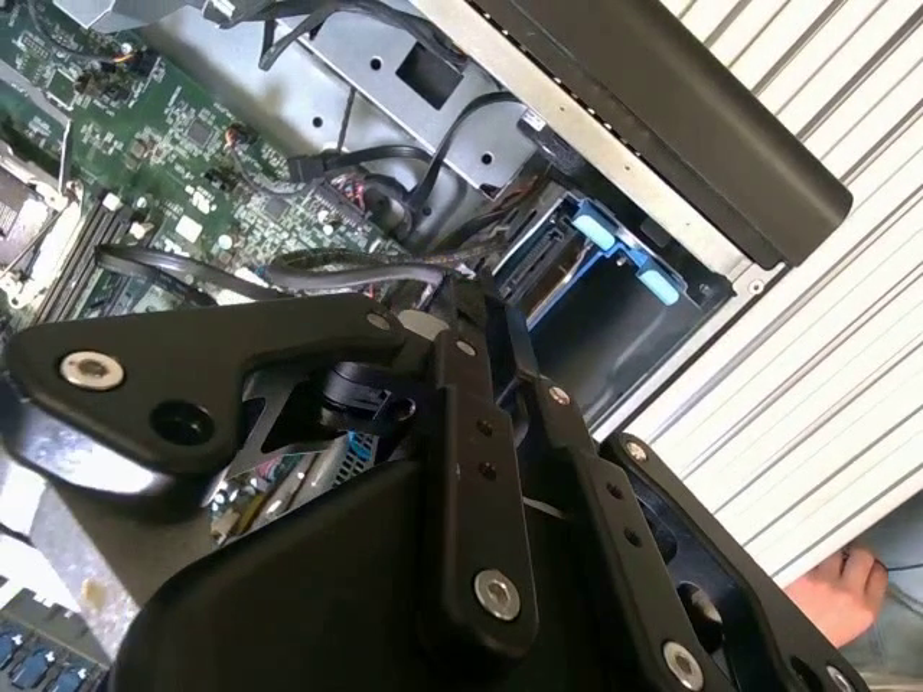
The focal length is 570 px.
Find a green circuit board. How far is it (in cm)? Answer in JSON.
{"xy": [149, 130], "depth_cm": 33.1}
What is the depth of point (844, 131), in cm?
32.9
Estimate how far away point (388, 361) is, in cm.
10.8
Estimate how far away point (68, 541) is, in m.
0.061
